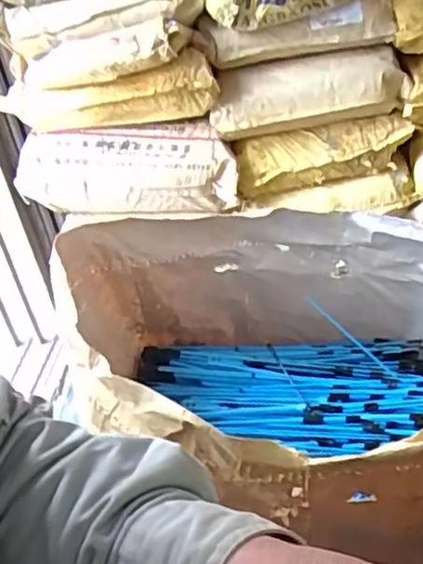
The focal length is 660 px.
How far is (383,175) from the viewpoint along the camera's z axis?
139.3cm

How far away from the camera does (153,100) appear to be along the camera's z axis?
1.312 meters

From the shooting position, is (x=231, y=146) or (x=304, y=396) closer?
(x=304, y=396)

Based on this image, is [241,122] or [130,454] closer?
[130,454]

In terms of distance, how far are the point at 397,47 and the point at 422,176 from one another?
279 millimetres

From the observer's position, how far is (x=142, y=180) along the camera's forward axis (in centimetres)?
141.4

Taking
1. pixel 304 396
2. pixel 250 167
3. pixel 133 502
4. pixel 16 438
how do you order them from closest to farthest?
pixel 133 502 → pixel 16 438 → pixel 304 396 → pixel 250 167

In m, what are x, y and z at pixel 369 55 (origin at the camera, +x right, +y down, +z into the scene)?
(0.313, -0.450, 1.272)

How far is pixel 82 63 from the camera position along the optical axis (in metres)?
1.277

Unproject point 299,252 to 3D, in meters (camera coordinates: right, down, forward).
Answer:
(0.103, -0.035, 0.752)

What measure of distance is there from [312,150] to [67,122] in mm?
509

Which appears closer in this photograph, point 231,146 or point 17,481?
point 17,481

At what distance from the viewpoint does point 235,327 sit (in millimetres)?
825

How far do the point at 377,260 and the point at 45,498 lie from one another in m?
0.509

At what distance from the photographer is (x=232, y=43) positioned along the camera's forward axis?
4.250ft

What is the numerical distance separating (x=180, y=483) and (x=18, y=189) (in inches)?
48.99

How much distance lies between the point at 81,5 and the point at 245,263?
2.456ft

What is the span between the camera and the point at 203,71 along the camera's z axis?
129.2 cm

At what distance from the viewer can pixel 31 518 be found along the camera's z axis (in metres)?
0.304

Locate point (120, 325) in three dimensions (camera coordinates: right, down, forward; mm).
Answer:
(-110, 53, 819)

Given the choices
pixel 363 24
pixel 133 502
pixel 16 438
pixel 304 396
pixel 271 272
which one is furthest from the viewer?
pixel 363 24

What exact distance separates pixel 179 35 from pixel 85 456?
107.9 centimetres

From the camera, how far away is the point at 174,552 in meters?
0.255
